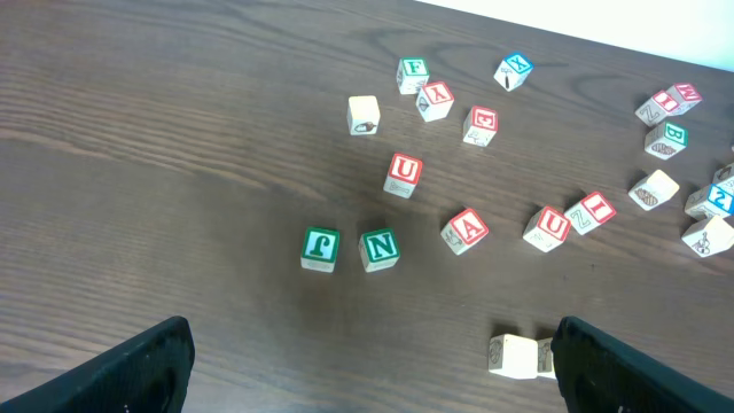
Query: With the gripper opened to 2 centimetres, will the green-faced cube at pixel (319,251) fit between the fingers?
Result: No.
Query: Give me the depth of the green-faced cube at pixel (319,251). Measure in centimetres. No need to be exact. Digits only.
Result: 33
